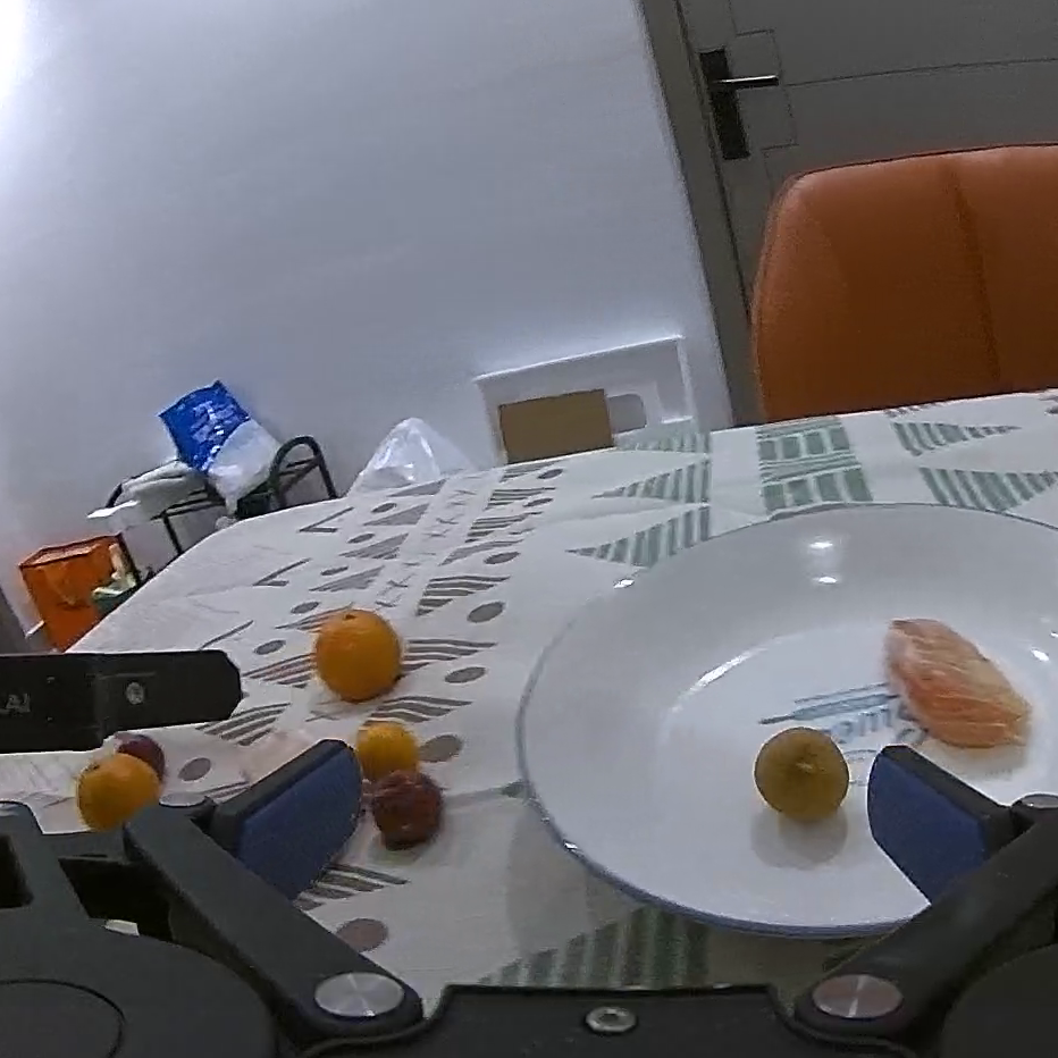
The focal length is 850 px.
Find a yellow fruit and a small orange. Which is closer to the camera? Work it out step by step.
Yellow fruit: at (803, 780), depth ≈ 23.0 cm
Small orange: at (355, 647), depth ≈ 35.9 cm
Compare the depths: 23.0 < 35.9
Answer: yellow fruit
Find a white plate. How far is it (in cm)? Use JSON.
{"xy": [652, 703], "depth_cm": 29.6}
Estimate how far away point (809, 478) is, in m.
0.453
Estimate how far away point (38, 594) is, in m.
2.264
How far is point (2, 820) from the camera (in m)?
0.072
